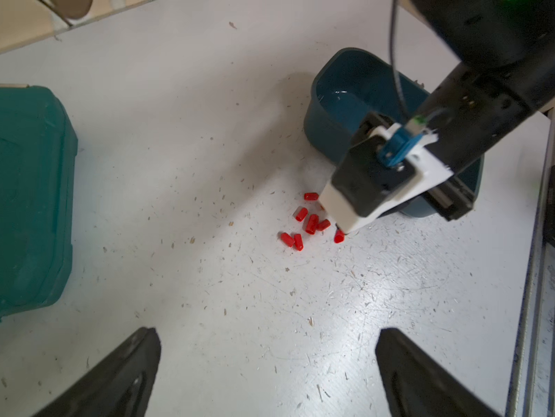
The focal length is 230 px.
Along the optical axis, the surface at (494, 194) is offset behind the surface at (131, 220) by 169 mm.
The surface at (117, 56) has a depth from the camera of 310 mm.
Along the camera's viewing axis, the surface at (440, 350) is 277 mm out.
